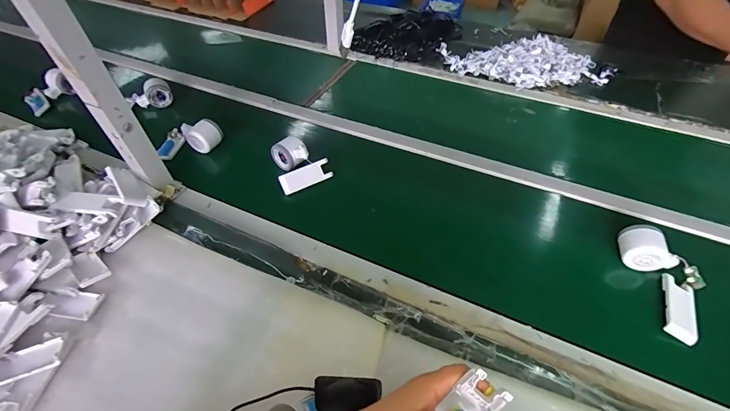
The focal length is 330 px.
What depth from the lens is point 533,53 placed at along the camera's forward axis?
92.5 centimetres

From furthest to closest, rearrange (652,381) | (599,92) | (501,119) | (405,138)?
(599,92) > (501,119) > (405,138) > (652,381)

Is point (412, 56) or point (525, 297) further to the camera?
point (412, 56)

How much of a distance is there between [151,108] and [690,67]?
1521 millimetres

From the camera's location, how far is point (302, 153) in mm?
653

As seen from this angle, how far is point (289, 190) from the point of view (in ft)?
2.096

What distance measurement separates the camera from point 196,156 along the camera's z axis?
0.743 meters

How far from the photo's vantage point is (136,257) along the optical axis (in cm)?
53.6

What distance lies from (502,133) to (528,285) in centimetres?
37.1

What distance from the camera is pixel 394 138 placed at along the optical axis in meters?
0.745

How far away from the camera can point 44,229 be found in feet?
1.613

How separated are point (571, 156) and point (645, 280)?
337 millimetres

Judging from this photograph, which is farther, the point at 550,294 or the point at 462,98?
the point at 462,98

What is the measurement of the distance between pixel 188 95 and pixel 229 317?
599mm

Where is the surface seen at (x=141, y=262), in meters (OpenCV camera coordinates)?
(-0.356, 0.091, 0.527)

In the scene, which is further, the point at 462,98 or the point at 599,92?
the point at 599,92

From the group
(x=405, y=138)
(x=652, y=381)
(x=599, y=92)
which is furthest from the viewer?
(x=599, y=92)

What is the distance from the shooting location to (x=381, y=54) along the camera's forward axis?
1030 millimetres

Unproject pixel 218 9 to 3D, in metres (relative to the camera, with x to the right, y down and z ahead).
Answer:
(-0.567, -0.758, 1.278)

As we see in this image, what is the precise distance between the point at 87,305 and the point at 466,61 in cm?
103.3

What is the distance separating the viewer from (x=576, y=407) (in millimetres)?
402

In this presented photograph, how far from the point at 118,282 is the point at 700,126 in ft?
4.144

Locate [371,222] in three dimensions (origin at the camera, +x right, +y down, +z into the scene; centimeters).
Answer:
(1.7, 4.2, 79.9)
